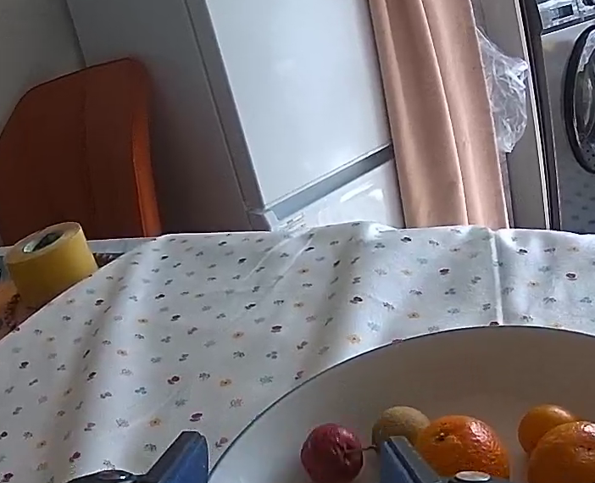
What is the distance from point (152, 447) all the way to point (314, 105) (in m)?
0.860

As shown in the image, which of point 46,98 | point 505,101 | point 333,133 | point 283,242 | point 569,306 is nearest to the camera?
point 569,306

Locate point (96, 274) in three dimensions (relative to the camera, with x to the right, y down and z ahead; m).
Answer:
(-0.177, 0.028, 0.537)

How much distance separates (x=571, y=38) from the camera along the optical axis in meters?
1.558

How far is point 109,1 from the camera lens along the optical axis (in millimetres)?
1145

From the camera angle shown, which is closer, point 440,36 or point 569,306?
point 569,306

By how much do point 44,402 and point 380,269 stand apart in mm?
243

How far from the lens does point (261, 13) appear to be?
3.282 ft

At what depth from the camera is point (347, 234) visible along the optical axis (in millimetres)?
507

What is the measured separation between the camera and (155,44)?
1088 millimetres

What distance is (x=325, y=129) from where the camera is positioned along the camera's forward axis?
1.122 metres

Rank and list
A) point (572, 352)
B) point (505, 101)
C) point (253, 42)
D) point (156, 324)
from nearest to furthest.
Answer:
1. point (572, 352)
2. point (156, 324)
3. point (253, 42)
4. point (505, 101)

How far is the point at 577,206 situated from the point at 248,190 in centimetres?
110.1

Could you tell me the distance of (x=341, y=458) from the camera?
250mm

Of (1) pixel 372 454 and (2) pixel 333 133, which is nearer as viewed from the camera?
(1) pixel 372 454

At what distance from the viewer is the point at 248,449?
0.832 feet

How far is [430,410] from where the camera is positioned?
27.3 cm

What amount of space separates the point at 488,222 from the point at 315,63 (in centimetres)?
53.4

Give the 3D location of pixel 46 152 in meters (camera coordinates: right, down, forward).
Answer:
(-0.508, -0.187, 1.208)

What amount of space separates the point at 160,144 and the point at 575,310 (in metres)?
0.972

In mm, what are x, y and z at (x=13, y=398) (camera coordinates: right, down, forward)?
(-197, 106, 396)

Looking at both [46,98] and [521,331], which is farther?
[46,98]

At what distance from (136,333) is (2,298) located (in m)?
0.236
